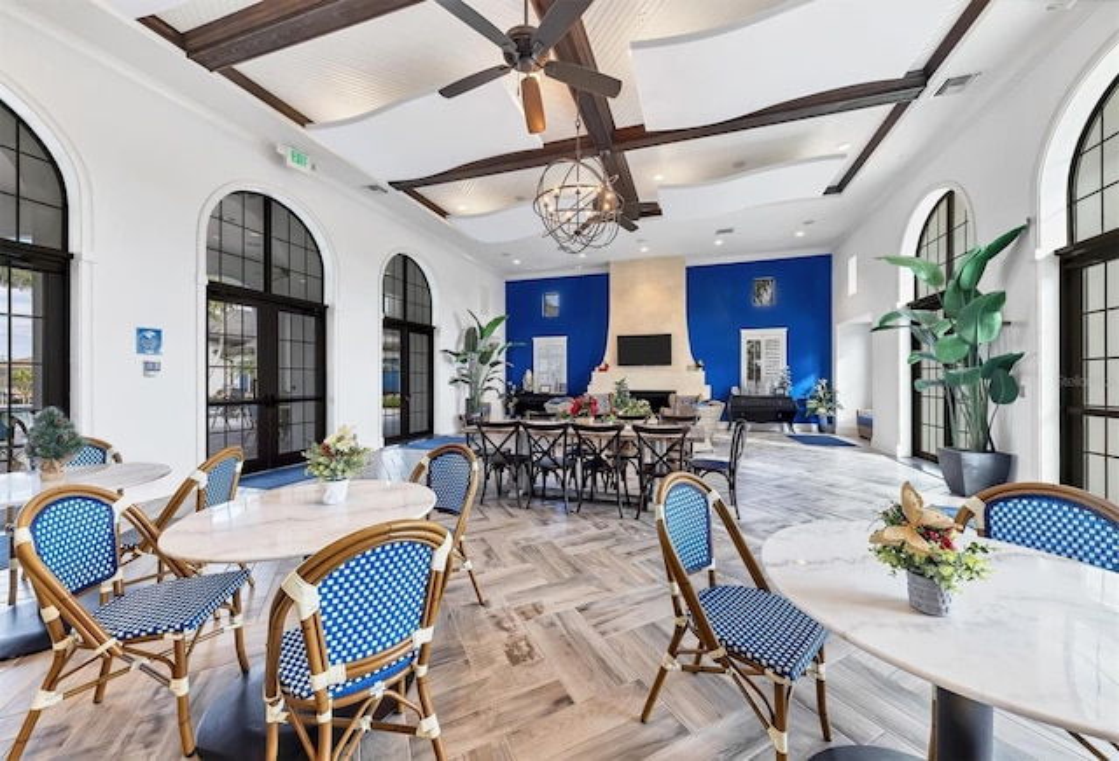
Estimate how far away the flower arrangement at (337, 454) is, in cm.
216.8
